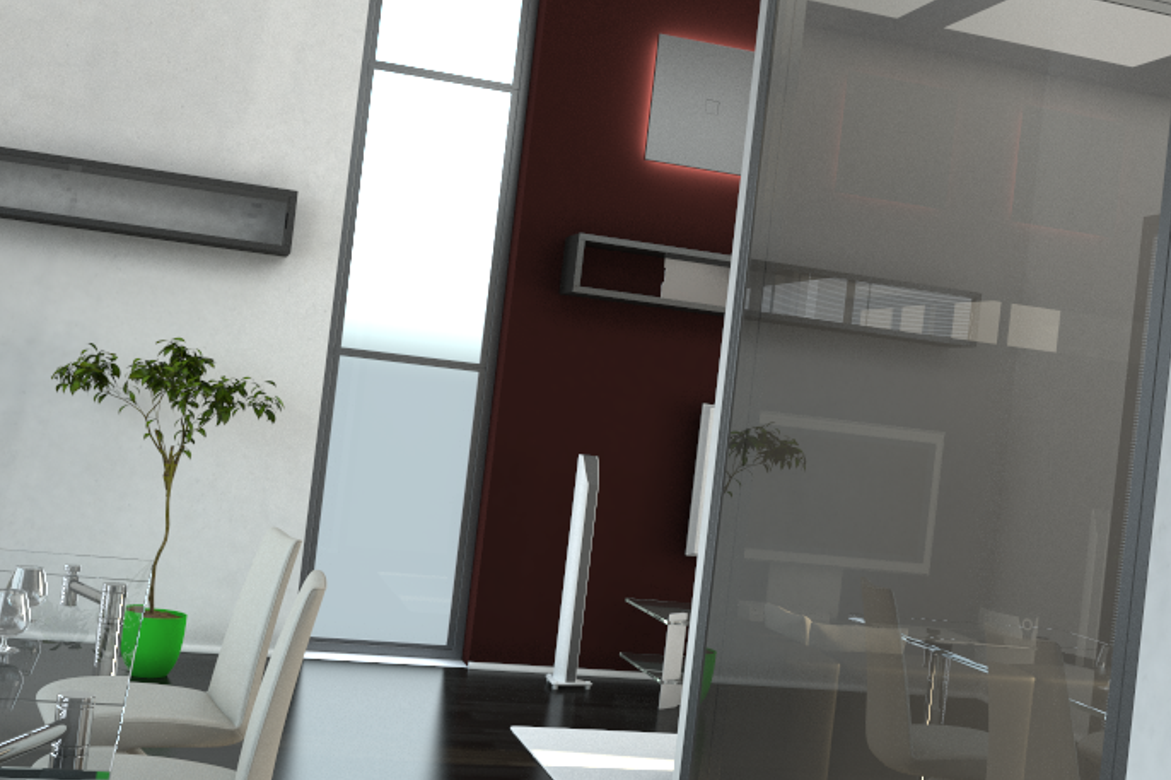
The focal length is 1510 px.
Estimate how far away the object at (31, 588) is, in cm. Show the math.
Opposite edges: (30, 565), (30, 607)
Real size ≈ 10.5 cm
Size in pixels = 607 - 565 = 42 px
Distance from the camera = focal length · real size / size in pixels = 1510 · 10.5 / 42 = 377.5 cm
